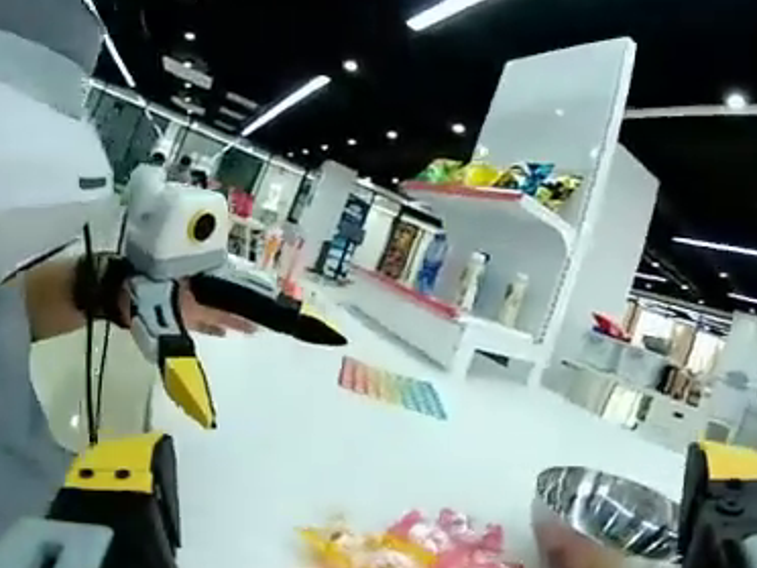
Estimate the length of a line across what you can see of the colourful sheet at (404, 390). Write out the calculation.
Actual size ≈ 22.7 cm
Edge pixels: (340, 370), (447, 404)
Apparent size = √((447 - 340)² + (404 - 370)²) = 112 px
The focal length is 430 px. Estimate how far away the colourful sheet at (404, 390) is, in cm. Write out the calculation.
Distance from the camera = focal length · actual size / apparent size = 430 · 22.7 / 112 = 87.2 cm
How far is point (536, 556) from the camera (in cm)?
34.9
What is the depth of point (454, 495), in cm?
45.4
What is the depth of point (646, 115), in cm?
300.7
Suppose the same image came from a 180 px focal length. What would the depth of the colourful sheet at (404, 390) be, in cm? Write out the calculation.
Distance from the camera = focal length · actual size / apparent size = 180 · 22.7 / 112 = 36.5 cm
